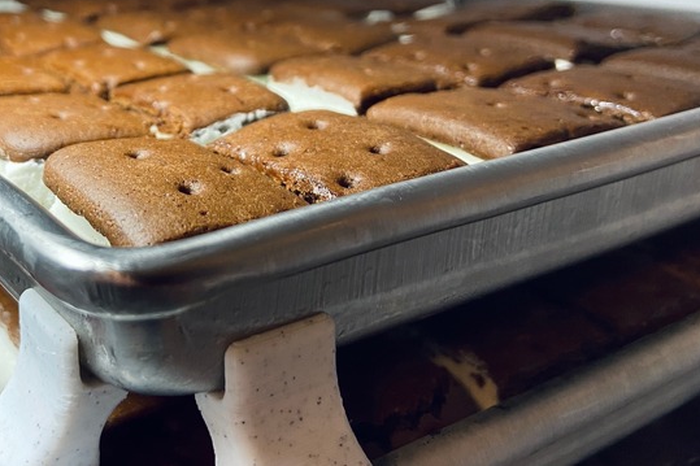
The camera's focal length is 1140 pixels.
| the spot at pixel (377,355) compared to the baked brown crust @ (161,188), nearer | the baked brown crust @ (161,188) |
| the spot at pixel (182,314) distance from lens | 25.4 cm |
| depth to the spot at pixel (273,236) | 25.5 cm |
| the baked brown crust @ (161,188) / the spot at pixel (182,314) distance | 5.8 cm |
